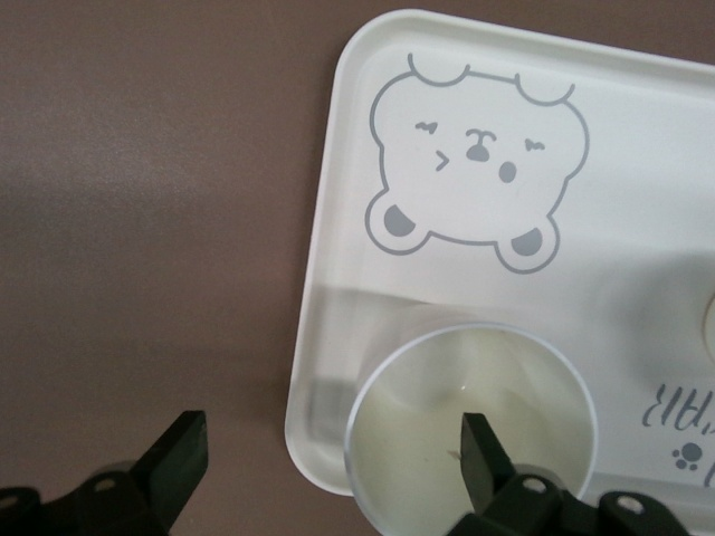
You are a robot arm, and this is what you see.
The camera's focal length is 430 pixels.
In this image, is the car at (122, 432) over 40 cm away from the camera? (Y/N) I can't find the car in this picture.
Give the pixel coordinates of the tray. (626, 168)
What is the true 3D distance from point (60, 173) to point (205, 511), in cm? 17.8 cm
